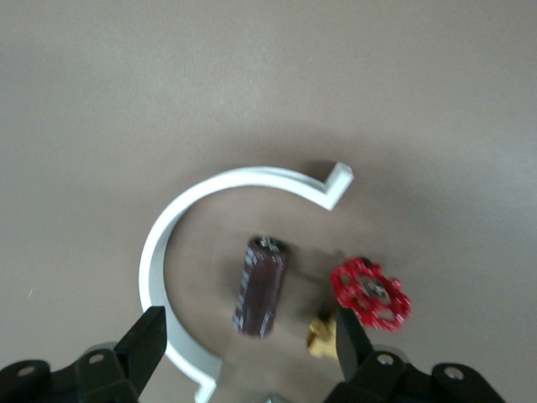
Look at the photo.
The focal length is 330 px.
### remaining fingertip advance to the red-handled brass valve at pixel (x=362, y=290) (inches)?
1.1

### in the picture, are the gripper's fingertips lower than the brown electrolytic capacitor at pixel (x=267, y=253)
yes

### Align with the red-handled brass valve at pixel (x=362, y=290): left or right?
right

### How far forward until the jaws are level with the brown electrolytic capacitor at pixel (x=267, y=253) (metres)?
0.046

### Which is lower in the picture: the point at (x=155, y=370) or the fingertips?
the point at (x=155, y=370)

